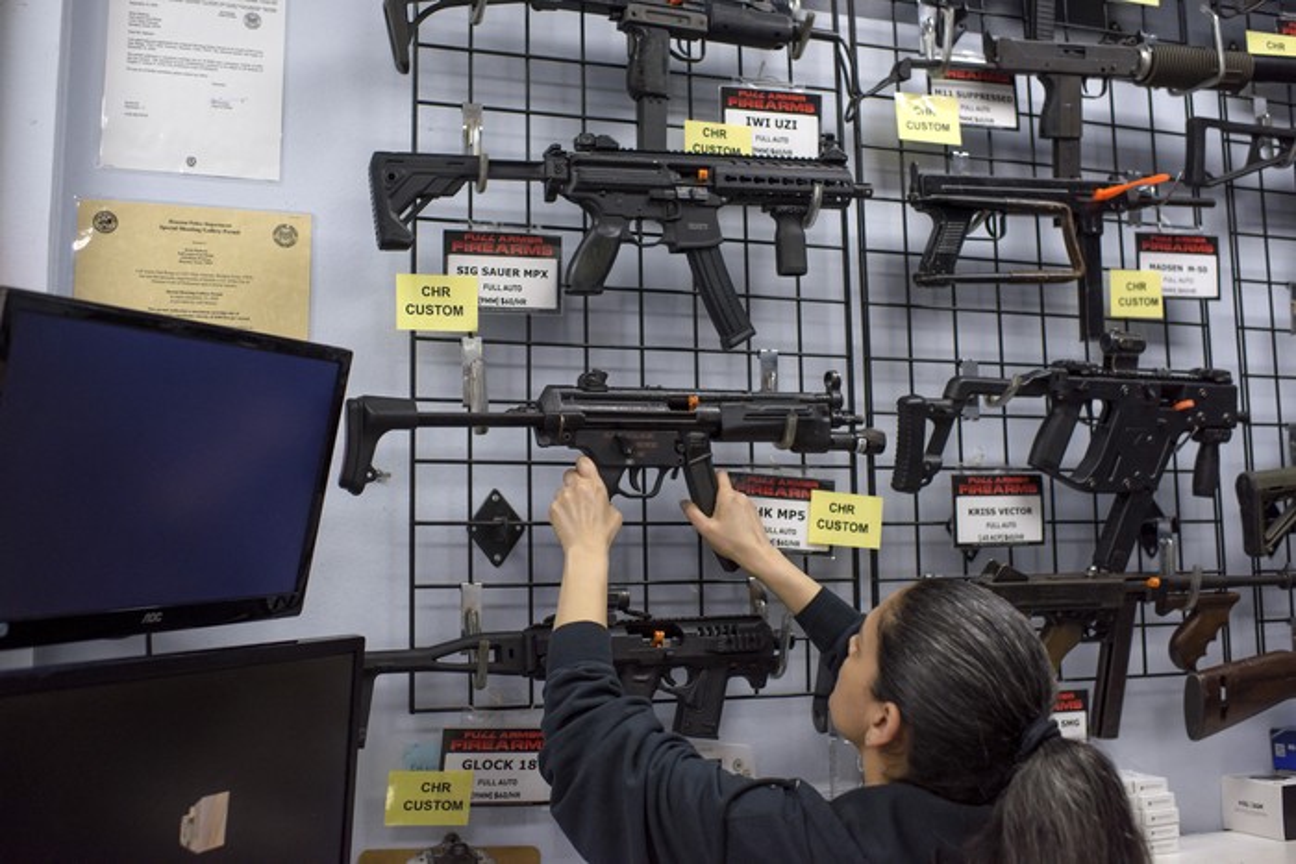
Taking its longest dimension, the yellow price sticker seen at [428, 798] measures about 0.10 m.
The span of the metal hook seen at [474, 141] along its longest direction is 0.11 m.
